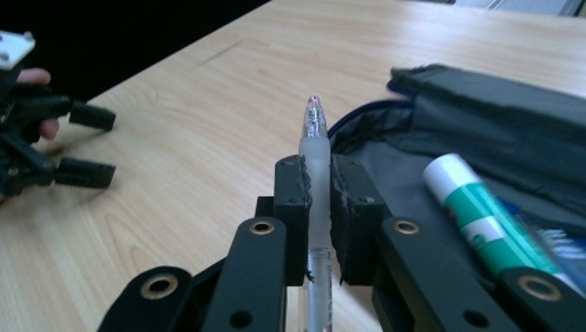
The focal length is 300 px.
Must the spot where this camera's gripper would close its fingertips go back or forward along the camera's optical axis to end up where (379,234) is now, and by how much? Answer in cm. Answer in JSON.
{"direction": "back", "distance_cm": 3.9}

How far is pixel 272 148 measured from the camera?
0.268 m

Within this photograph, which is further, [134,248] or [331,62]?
[331,62]

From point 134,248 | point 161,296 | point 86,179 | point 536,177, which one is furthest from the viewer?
point 86,179

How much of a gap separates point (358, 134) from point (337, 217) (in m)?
0.159

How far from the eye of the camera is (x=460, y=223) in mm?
166

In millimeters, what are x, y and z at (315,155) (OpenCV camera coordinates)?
(7, -3, 95)

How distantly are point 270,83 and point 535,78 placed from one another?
0.844 ft

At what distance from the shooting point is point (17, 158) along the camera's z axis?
0.225 meters

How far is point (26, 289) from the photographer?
212 millimetres

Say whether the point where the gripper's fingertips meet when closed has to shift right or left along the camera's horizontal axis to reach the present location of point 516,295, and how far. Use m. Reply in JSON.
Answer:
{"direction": "right", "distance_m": 0.030}

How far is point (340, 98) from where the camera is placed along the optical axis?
301mm

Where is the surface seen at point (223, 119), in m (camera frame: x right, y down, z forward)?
(-0.071, -0.048, 0.310)

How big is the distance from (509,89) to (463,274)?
22.9 centimetres

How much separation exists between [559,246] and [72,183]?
1.085ft

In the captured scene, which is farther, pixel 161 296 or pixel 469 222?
pixel 469 222

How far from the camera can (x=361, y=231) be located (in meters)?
0.076

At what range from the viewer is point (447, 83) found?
223mm

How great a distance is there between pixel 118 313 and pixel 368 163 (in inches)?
7.62

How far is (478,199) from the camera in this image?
16.5cm

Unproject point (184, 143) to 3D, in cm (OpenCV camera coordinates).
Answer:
(-10.6, -2.2, 29.5)

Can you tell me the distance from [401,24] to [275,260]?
412mm

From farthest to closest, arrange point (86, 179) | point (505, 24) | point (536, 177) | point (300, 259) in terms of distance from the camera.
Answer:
point (505, 24), point (86, 179), point (536, 177), point (300, 259)

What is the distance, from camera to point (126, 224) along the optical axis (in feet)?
0.777

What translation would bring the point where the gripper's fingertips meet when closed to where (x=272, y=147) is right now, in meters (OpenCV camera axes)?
(-0.026, -0.023, 0.156)

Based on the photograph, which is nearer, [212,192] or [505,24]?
[212,192]

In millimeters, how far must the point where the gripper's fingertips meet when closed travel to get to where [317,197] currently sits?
21
